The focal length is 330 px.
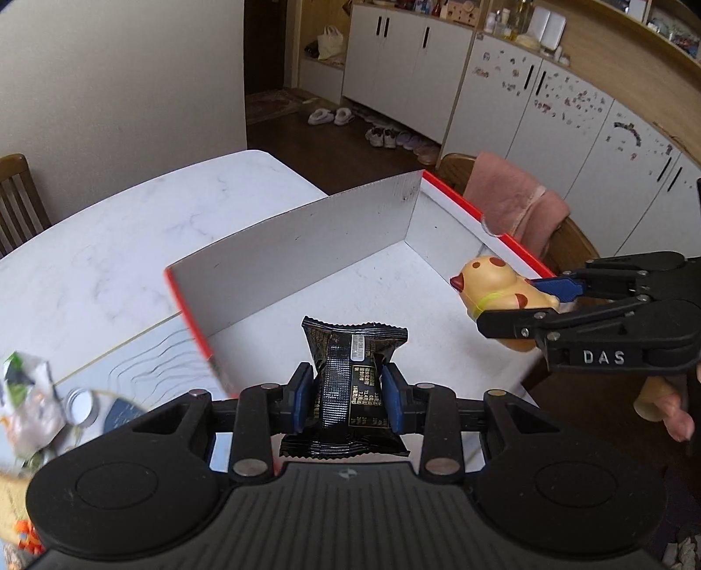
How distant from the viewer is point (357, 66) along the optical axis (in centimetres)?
196.0

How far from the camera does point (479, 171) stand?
0.537 metres

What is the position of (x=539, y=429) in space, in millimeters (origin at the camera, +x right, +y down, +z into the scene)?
(53, 38, 74)

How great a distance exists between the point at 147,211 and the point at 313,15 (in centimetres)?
273.5

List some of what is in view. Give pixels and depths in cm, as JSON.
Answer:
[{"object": "red box", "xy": [306, 245], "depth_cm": 30.2}, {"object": "floor", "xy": [345, 151], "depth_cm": 200.0}, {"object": "black snack packet", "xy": [352, 386], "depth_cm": 13.0}, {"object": "white tabletop", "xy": [109, 259], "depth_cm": 34.4}]

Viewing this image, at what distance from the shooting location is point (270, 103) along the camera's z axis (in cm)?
239.4

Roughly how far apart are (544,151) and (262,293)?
1.671 meters

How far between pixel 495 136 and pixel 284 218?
1.725m

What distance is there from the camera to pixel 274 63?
7.819ft

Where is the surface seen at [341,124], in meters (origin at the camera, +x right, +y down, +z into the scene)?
(-0.047, -1.257, 2.236)

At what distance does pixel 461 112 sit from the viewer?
1.606 m

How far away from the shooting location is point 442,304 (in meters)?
0.356

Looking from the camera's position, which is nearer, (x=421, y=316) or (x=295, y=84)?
(x=421, y=316)

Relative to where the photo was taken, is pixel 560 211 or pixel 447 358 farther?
pixel 560 211

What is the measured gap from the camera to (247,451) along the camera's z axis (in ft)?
0.212

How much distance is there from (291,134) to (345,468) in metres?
2.379

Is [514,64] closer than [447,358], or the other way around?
[447,358]

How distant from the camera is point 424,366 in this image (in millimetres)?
306
